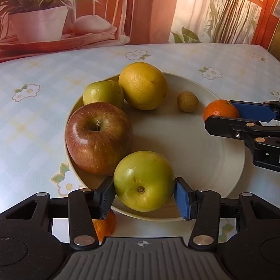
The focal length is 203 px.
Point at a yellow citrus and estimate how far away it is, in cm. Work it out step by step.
Position in the image: (144, 85)
Edges: (119, 74), (164, 97)
Apparent size = sqrt((164 - 119)**2 + (97 - 74)**2) = 51 px
Real size ~ 5.6 cm
Depth = focal length * real size / apparent size = 203 * 5.6 / 51 = 22.3 cm
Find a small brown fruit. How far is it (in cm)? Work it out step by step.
Position in the image: (187, 102)
Edges: (176, 102), (198, 102)
Apparent size = 198 - 176 = 22 px
Real size ~ 2.6 cm
Depth = focal length * real size / apparent size = 203 * 2.6 / 22 = 24.0 cm
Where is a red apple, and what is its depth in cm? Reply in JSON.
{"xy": [97, 137], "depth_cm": 14.9}
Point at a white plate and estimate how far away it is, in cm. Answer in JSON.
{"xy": [201, 164], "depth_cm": 19.8}
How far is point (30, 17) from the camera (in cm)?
31.5
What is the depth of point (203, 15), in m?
0.429
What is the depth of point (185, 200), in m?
0.103
